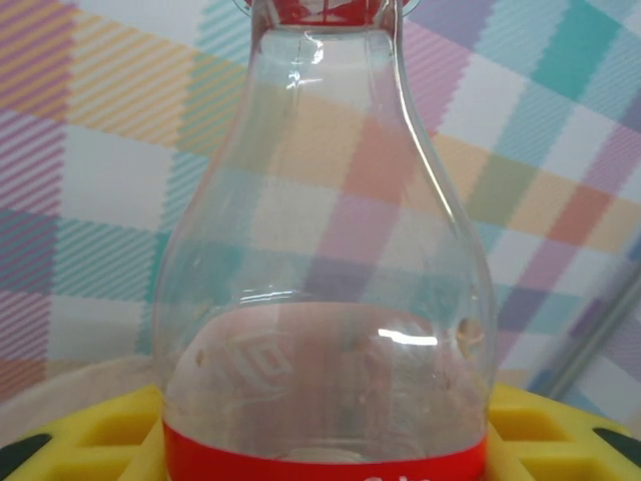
The spot at pixel (64, 426) lies at roughly 6.5 cm from the camera.
The spot at pixel (94, 213) appears at a camera distance of 36.6 cm.
Of the spot at pixel (468, 75) and the spot at pixel (512, 386), the camera is farther from the spot at pixel (512, 386).
From the lens, the spot at pixel (559, 297) is about 66.9 cm away.
